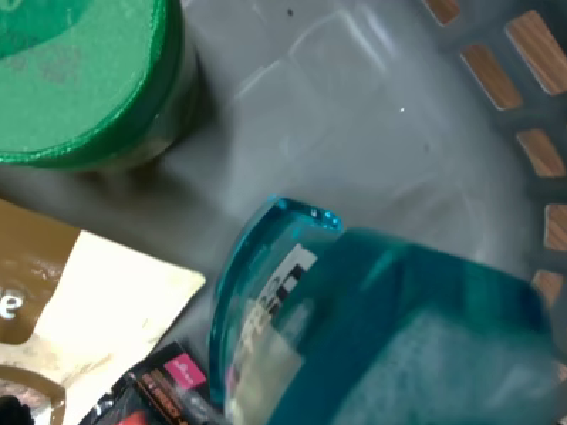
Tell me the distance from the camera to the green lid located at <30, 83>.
9.1 centimeters
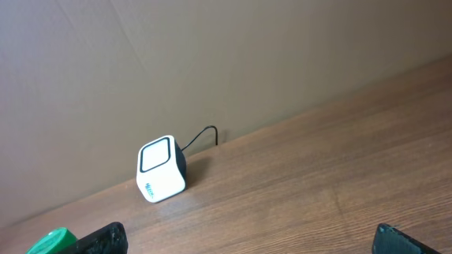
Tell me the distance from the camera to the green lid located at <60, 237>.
37.5 centimeters
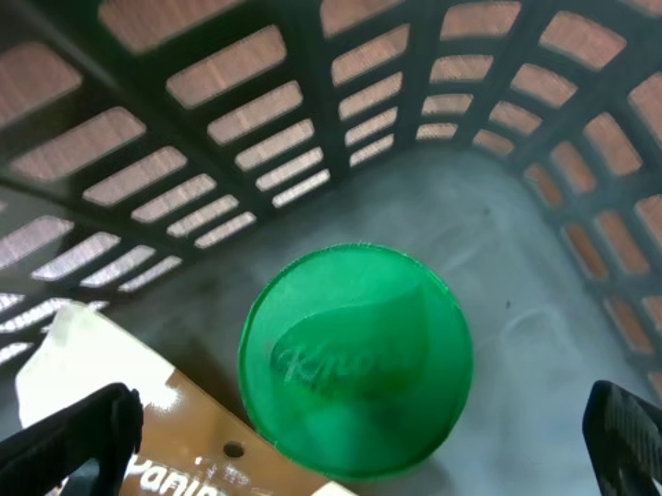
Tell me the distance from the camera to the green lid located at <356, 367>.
12.3 centimeters
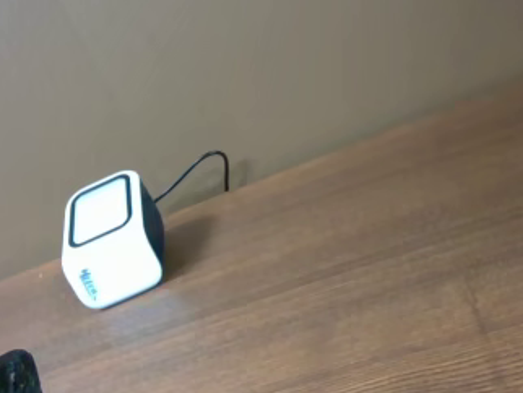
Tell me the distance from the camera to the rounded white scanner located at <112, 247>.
50.1 centimeters
